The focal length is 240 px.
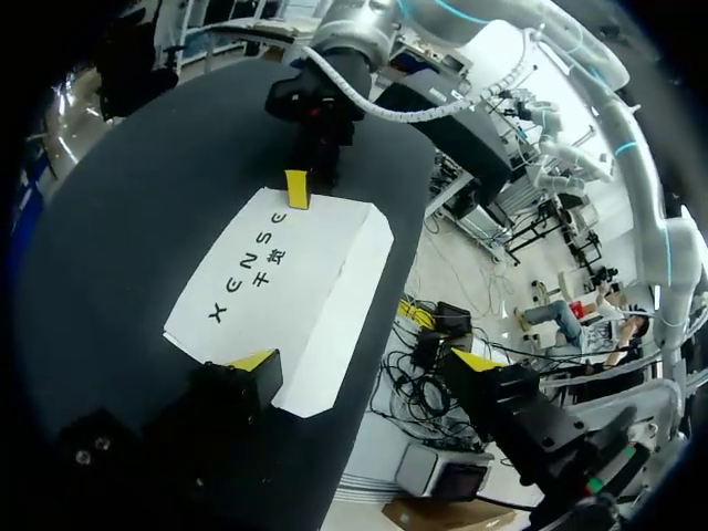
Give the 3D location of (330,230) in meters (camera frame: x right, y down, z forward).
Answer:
(-0.030, -0.038, 0.201)

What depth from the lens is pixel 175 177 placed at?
237mm

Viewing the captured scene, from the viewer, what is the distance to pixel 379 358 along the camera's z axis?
27.6cm

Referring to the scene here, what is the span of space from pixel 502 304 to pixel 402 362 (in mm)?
1181

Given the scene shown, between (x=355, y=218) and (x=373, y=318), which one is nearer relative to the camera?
(x=355, y=218)

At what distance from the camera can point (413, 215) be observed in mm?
402

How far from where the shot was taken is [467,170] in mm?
1031

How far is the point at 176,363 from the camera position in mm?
173

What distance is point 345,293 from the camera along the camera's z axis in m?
0.18

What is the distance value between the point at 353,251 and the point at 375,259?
28 millimetres

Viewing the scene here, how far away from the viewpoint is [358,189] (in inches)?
14.56

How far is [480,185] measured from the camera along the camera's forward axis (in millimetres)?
1071

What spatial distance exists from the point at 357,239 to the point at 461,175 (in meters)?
1.25

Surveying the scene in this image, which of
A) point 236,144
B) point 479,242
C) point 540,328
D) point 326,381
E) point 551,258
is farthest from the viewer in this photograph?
point 551,258

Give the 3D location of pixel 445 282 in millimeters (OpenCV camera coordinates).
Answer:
(524, 59, 1449)

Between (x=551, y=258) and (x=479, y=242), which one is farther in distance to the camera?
(x=551, y=258)

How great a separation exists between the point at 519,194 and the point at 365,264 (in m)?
1.87

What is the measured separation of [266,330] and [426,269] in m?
1.35

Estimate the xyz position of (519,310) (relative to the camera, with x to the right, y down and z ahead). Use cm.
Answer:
(139.9, 33.2, 175.4)

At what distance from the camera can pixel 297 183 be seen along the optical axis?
0.20 metres

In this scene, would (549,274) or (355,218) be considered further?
(549,274)

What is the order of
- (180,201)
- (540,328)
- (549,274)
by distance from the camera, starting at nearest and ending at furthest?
1. (180,201)
2. (540,328)
3. (549,274)

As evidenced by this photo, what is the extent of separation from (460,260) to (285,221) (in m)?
1.60
